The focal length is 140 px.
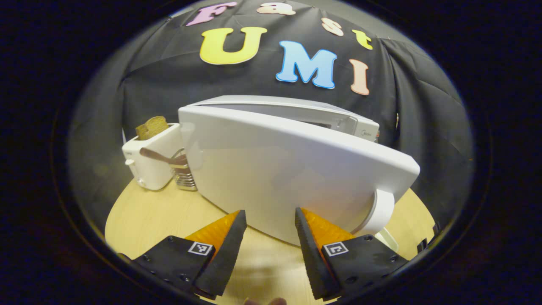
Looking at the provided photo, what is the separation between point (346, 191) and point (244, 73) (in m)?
0.703

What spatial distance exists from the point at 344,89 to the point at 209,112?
864 millimetres

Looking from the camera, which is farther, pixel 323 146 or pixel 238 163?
pixel 238 163

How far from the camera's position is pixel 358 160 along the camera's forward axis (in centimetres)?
9.5

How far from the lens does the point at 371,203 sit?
0.099m

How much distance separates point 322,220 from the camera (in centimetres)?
11.2

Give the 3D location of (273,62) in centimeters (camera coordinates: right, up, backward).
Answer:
(1.4, 54.9, -55.4)

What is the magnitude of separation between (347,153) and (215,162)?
180 millimetres

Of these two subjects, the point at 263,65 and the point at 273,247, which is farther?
the point at 263,65

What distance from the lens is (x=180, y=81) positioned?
1.551 feet

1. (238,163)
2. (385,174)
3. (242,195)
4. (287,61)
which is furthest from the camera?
(287,61)

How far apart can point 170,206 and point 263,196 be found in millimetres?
282

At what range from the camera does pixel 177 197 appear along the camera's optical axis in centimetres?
29.2

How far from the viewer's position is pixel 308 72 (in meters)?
0.608

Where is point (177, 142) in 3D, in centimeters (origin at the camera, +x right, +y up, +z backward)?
(-33.5, 5.0, -39.9)

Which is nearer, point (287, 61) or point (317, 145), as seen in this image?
point (317, 145)

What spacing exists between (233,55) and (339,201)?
30.39 inches

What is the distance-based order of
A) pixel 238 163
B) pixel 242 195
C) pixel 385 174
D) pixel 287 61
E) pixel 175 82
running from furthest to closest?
pixel 287 61 > pixel 175 82 > pixel 242 195 > pixel 238 163 > pixel 385 174

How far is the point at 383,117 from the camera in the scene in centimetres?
77.1

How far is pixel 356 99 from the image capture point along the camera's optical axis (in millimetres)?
721

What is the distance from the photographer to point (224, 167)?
0.190 metres

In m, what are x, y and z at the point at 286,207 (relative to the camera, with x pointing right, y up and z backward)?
(0.020, -0.078, -0.164)

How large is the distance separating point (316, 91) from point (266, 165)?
28.81 inches
